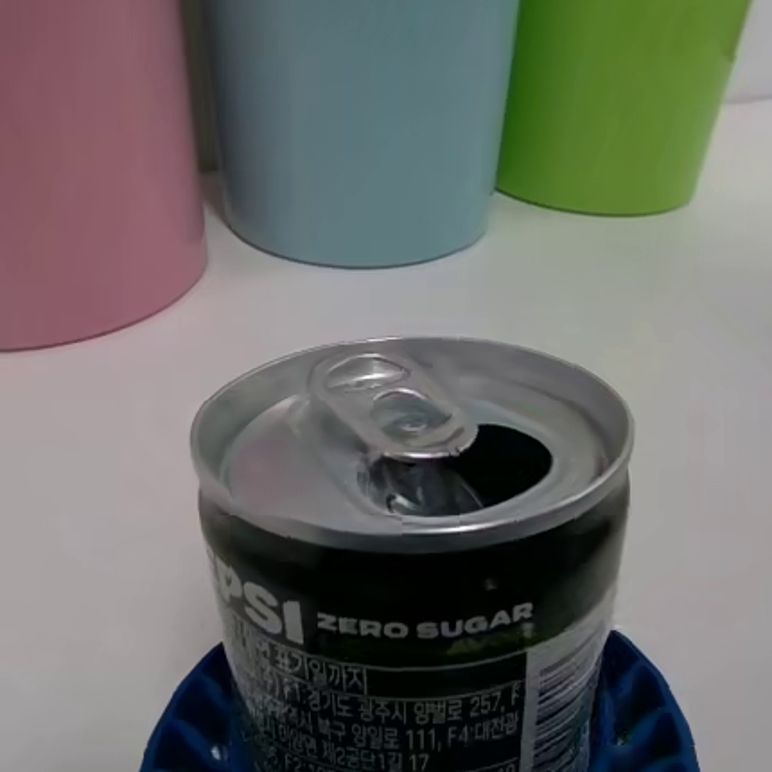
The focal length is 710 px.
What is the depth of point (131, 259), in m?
0.285
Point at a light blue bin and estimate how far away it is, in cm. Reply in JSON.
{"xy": [359, 31], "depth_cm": 28.8}
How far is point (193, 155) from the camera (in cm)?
30.7
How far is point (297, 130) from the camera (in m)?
0.316
